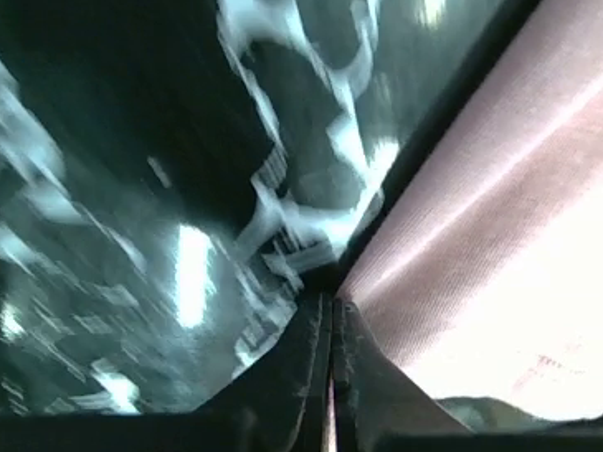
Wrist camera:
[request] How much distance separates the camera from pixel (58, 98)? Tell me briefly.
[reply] Its depth is about 0.094 m.
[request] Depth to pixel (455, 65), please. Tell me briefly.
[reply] 0.110 m.
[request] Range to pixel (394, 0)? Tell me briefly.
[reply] The depth is 0.097 m.
